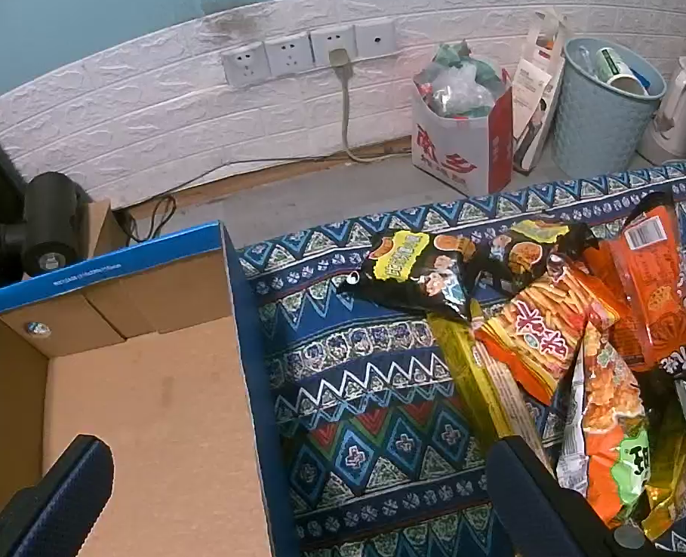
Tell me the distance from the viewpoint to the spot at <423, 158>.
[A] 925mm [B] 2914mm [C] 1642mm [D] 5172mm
[A]

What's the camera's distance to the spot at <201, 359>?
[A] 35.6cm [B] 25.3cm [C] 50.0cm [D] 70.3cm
[A]

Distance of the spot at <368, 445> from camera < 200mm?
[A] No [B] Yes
[A]

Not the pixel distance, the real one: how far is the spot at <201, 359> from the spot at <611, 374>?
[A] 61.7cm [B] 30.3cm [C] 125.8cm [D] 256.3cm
[B]

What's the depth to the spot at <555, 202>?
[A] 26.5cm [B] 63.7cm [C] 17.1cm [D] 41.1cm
[D]

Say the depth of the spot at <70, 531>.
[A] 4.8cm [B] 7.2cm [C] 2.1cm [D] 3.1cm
[B]

